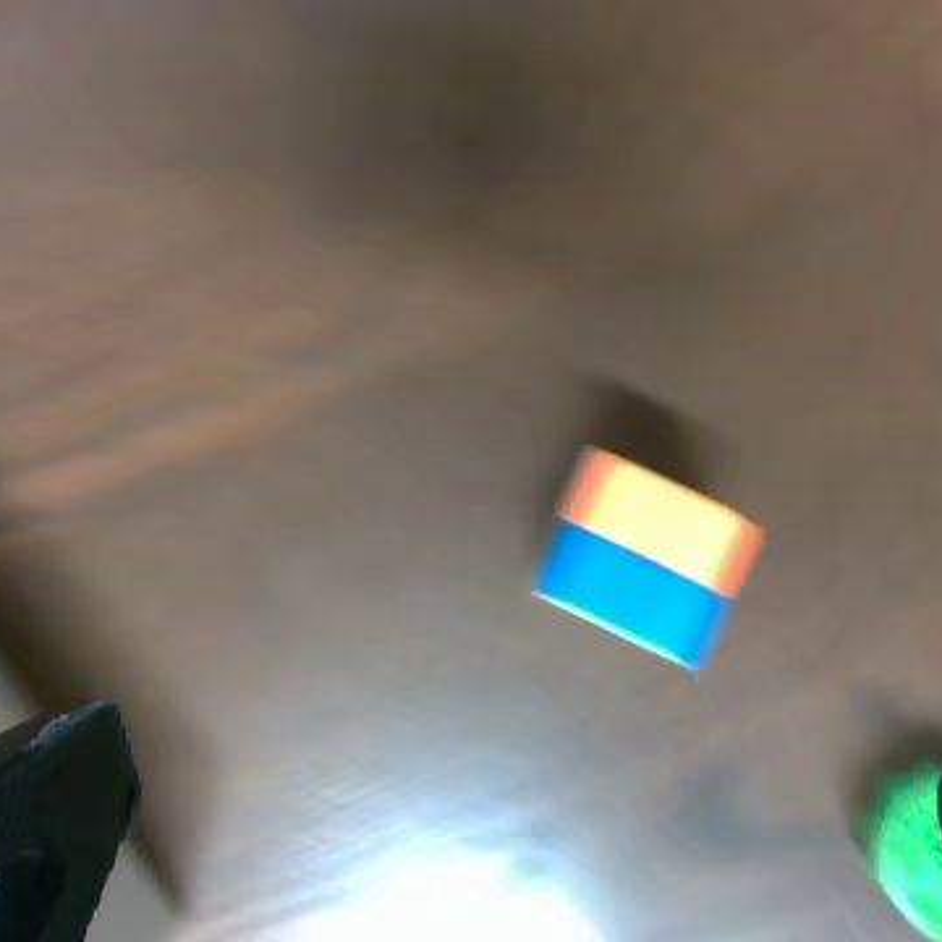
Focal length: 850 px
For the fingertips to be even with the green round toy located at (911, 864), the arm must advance 13.1 cm.
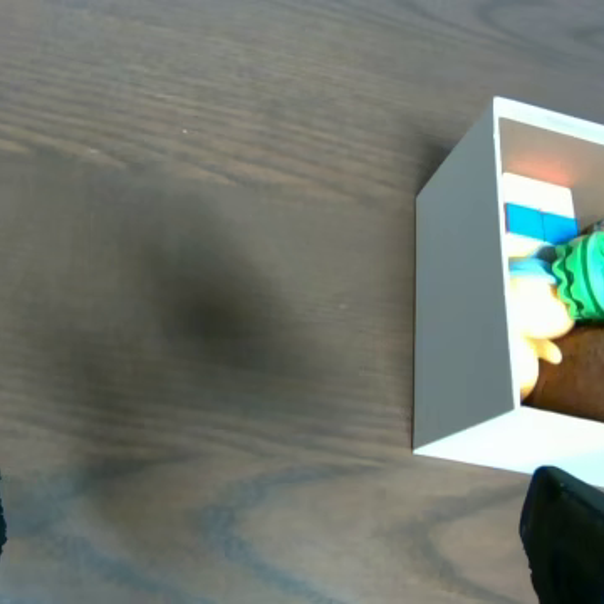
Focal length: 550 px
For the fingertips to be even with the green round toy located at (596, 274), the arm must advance 21.1 cm.
